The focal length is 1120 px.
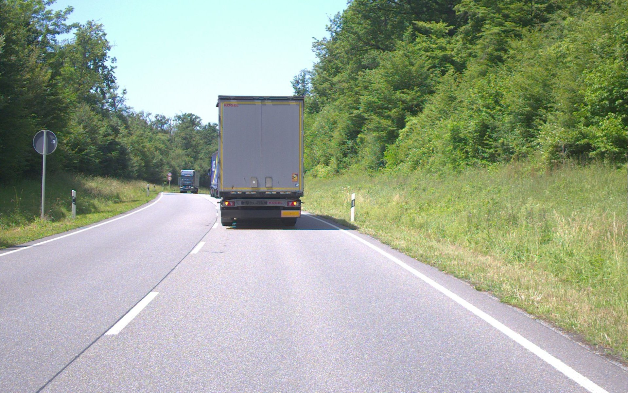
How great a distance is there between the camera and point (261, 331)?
11.0m

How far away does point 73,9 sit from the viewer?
7188 cm

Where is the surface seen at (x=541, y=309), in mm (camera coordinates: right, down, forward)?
(2655, 1348, 12982)

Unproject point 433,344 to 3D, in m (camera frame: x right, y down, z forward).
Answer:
(1.12, 1.39, 10.30)

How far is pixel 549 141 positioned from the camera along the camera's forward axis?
37031mm

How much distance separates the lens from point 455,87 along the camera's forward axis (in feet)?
221

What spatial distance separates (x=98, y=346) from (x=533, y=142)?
34.5 meters

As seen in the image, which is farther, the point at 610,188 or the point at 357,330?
the point at 610,188

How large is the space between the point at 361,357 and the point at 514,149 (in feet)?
117

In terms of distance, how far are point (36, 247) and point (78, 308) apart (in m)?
12.4

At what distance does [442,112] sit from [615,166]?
123 feet

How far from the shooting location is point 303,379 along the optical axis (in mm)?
8376

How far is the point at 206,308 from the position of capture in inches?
514

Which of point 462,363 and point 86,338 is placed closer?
point 462,363

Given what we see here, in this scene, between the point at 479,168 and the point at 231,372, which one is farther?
the point at 479,168

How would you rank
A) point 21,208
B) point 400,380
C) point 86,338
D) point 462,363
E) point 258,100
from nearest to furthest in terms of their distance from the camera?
point 400,380
point 462,363
point 86,338
point 258,100
point 21,208

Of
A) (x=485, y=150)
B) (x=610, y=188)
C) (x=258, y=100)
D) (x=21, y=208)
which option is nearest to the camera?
(x=610, y=188)

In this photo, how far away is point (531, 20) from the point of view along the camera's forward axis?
189 feet

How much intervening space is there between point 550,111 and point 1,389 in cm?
3175

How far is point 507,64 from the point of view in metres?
57.7

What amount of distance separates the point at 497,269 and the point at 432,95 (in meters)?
59.2

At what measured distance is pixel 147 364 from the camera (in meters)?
9.04

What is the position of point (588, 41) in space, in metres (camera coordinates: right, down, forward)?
(9.61, -5.20, 38.87)
